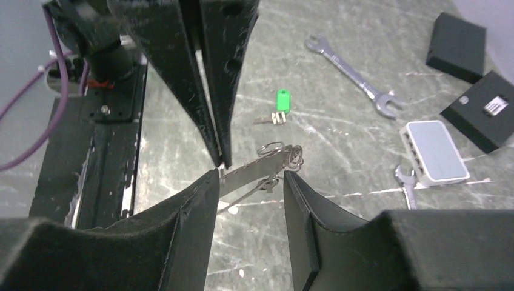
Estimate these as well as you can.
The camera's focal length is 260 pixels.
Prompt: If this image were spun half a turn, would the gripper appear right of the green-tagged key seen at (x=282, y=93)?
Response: Yes.

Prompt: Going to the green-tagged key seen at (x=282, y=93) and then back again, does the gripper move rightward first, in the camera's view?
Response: Yes.

